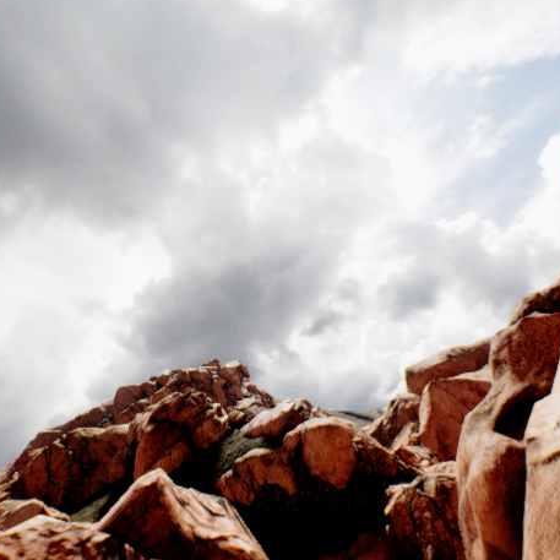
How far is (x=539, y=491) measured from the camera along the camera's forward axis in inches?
269

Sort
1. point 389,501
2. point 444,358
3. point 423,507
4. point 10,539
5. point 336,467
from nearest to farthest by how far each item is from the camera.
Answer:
point 10,539 → point 423,507 → point 389,501 → point 336,467 → point 444,358

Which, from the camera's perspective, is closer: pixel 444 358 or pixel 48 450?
pixel 48 450

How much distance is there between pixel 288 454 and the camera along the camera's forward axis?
3792 cm

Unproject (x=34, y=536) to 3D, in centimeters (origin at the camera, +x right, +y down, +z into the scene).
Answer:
(-765, 784, 1205)

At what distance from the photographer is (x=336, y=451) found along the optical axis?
35225 mm

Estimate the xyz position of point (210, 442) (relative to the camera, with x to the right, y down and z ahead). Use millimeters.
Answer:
(-9019, 19708, 49192)

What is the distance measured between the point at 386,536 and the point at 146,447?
32.3 metres

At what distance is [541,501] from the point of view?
22.1 feet

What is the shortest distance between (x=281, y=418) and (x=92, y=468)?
3675cm

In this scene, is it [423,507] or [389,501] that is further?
[389,501]

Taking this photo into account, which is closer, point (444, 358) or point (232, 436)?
point (232, 436)

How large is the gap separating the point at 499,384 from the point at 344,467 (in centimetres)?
2281

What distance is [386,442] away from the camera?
75687 millimetres

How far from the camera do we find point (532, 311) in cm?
1796

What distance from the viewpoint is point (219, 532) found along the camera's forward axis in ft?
54.9

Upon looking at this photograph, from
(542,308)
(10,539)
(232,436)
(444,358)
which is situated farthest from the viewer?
(444,358)

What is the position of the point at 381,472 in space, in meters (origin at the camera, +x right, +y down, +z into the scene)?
(7.98, 15.66, 34.99)

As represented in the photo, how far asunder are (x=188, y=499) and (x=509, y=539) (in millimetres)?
13035

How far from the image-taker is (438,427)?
59.5 meters

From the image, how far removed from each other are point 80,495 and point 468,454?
59629 millimetres

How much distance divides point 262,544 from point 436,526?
13726 millimetres

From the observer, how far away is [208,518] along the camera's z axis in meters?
18.3
